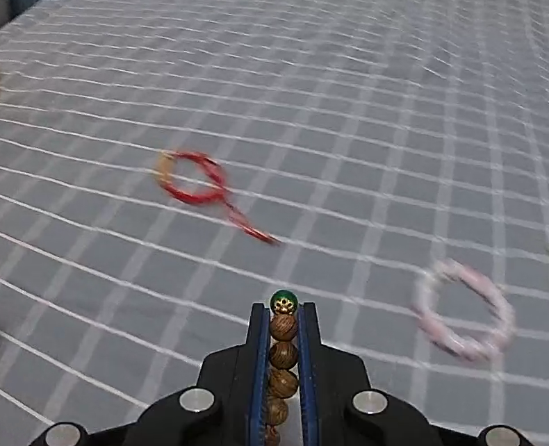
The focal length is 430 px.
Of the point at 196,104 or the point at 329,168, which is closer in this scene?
the point at 329,168

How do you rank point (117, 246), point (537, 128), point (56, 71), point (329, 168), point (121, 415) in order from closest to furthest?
point (121, 415)
point (117, 246)
point (329, 168)
point (537, 128)
point (56, 71)

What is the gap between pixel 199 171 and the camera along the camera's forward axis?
363 mm

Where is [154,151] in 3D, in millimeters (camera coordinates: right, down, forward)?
(-113, -67, 388)

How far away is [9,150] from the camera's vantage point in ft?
1.307

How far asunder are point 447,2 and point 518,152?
0.465 meters

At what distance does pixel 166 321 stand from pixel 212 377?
0.607 ft

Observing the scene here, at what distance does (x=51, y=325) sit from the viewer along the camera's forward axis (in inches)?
10.04

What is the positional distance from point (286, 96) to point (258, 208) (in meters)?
0.186

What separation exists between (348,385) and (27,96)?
22.42 inches

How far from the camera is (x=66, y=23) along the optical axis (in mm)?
669

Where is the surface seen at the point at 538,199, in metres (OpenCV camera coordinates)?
(0.244, -0.020, 0.342)

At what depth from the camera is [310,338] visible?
10.1cm

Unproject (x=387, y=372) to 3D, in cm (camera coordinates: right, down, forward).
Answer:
(6.5, 8.7, 23.4)

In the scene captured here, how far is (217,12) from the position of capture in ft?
2.188

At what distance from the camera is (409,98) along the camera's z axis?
464 mm

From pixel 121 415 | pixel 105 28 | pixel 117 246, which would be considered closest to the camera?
pixel 121 415

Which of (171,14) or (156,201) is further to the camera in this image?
(171,14)

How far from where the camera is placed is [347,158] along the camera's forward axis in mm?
380

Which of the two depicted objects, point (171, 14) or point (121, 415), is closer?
point (121, 415)

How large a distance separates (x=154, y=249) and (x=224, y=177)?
0.302 feet

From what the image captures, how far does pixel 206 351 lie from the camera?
247 mm

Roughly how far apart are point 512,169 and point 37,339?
43.3 centimetres
